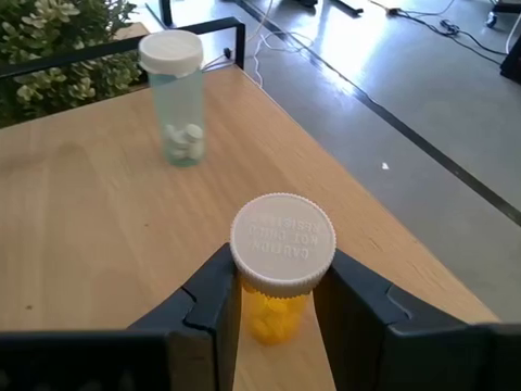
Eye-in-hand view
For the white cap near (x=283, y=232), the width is 1 inch.
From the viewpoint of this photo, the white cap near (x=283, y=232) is 3 inches away.
